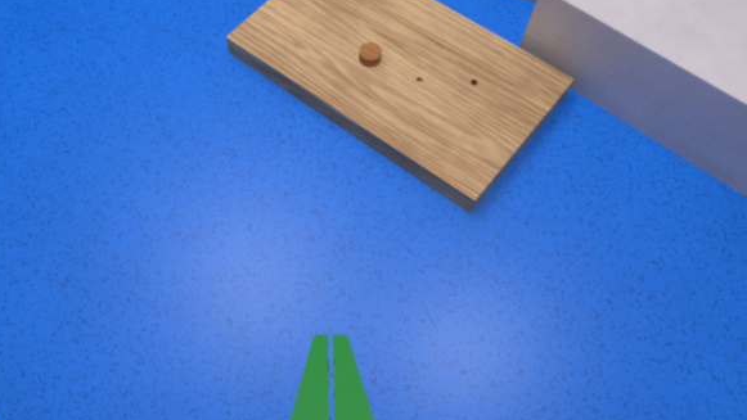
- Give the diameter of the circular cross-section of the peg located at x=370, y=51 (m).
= 0.015
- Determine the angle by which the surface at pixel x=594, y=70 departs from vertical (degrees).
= 0
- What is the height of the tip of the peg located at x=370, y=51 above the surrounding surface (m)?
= 0.007
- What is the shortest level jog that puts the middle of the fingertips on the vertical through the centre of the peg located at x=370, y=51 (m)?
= 0.248
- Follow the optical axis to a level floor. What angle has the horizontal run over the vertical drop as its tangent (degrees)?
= 29
